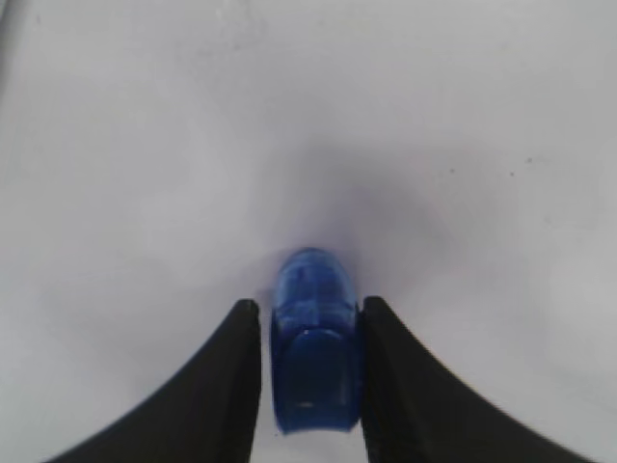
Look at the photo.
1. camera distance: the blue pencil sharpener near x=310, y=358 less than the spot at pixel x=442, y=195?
Yes.
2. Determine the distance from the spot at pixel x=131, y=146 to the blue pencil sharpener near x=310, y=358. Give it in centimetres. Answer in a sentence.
The real-world distance between the spot at pixel x=131, y=146 and the blue pencil sharpener near x=310, y=358 is approximately 6.6cm.
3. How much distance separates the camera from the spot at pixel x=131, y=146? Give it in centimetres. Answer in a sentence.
The estimated depth of the spot at pixel x=131, y=146 from the camera is 11.6cm.
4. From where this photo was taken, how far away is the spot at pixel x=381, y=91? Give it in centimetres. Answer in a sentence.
From the lens, the spot at pixel x=381, y=91 is about 11.3cm away.
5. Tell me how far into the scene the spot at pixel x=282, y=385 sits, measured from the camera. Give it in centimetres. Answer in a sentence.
Along the camera's viewing axis, the spot at pixel x=282, y=385 is 10.0cm out.
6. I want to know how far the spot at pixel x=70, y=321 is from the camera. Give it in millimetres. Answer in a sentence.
The spot at pixel x=70, y=321 lies at roughly 130mm from the camera.
